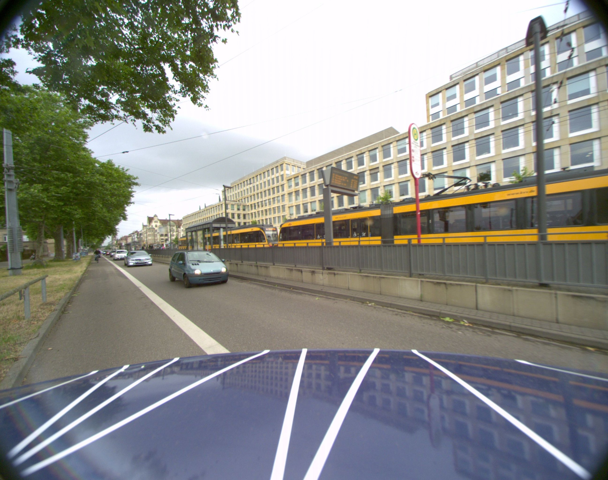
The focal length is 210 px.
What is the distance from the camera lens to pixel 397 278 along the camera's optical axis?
536 cm

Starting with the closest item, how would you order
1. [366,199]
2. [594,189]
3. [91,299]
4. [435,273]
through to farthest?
[435,273]
[91,299]
[594,189]
[366,199]

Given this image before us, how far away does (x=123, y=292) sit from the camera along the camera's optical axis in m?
8.33

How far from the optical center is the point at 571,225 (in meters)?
8.51

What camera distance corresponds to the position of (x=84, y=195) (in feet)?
68.9

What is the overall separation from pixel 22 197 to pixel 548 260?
2746 cm

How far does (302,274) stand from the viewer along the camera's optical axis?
7675mm

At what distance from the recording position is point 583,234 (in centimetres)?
803

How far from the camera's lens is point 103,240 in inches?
3115

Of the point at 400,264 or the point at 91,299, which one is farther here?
the point at 91,299

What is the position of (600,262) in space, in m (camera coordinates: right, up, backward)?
(4.36, -0.30, -3.15)

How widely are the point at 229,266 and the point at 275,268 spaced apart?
13.2ft

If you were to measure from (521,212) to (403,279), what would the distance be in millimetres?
8117

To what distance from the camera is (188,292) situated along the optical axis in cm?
788

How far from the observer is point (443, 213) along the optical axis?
1330 cm

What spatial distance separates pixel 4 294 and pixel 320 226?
1634cm

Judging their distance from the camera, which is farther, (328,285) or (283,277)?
(283,277)

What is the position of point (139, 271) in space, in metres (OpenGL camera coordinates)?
(-12.17, -2.12, -15.71)

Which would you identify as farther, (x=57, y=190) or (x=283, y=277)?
(x=57, y=190)

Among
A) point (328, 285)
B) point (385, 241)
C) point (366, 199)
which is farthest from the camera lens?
point (366, 199)

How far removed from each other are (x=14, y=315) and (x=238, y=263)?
7.75 metres

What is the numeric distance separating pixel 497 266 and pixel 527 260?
41 cm

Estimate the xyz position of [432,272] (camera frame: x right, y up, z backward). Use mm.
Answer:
(2822, -677, -4747)
